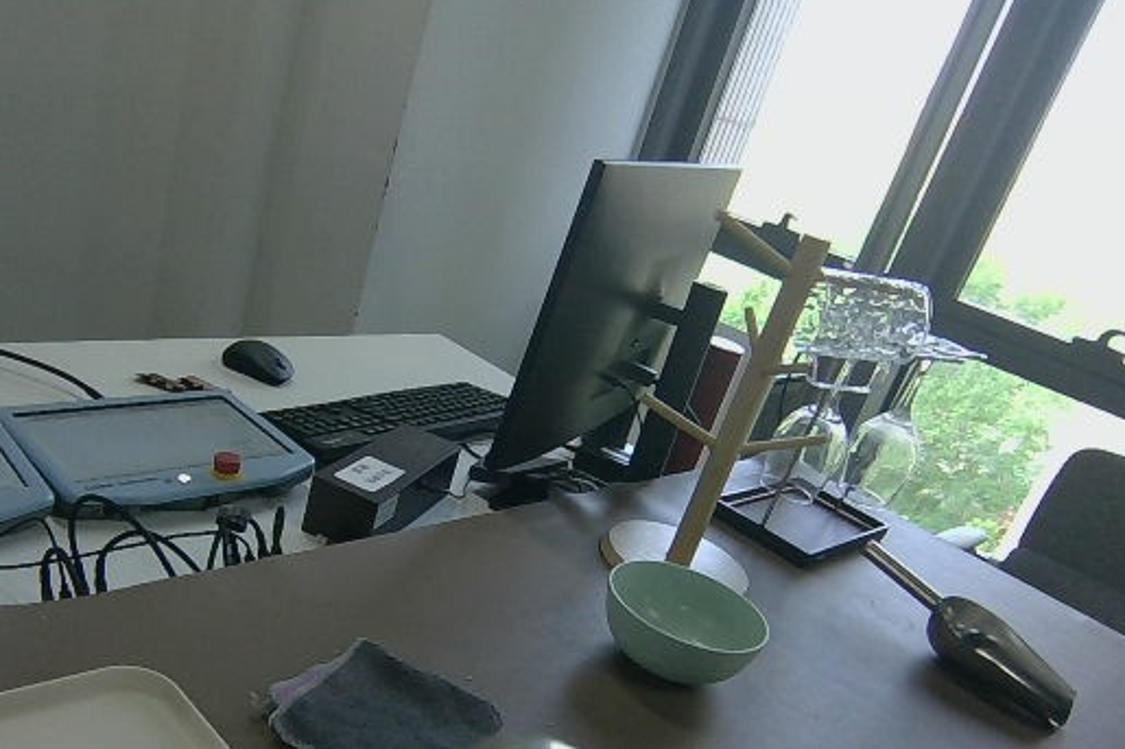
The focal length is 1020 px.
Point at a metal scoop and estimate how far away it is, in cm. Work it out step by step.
Location: (968, 634)
Edge pixels: (870, 542), (1060, 725)
Apparent span = √((1060 − 870)² + (725 − 542)²) = 264 px
Real span ≈ 24.3 cm
Depth = focal length × real span ÷ apparent span = 1020 × 24.3 ÷ 264 = 93.9 cm
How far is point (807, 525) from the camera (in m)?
1.19
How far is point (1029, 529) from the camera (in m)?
2.05
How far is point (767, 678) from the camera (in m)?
0.87
